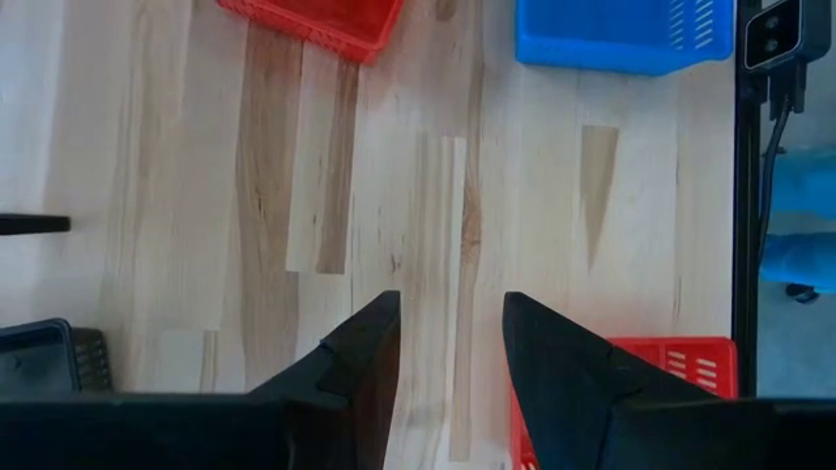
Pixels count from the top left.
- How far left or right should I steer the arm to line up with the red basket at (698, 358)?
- 19.0 cm to the right
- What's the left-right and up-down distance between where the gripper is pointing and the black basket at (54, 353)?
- 26.9 cm to the left and 12.1 cm down
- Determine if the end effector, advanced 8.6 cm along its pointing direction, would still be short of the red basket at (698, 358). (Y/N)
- Y
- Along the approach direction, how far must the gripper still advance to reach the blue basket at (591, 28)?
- 29.5 cm
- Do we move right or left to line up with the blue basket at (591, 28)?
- right
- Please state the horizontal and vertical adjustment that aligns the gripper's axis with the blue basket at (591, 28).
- 13.1 cm to the right and 10.2 cm up
